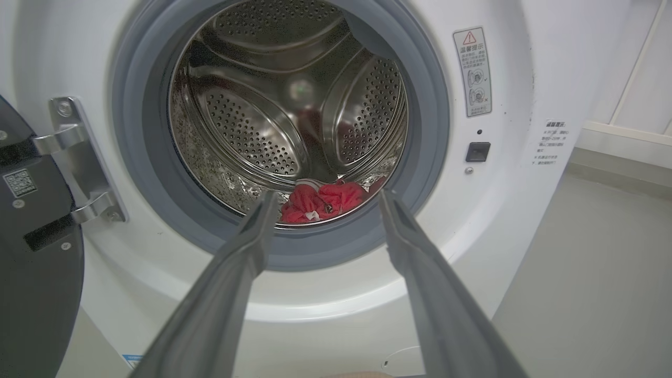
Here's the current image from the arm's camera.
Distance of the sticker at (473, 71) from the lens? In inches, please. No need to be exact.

9

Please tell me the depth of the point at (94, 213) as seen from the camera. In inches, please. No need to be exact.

10

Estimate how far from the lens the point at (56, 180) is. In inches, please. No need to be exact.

9

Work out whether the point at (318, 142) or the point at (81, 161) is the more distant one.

point at (318, 142)

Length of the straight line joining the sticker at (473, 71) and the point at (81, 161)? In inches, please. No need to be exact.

16

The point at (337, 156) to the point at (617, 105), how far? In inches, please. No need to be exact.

62

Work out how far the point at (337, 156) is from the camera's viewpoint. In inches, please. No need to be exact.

27

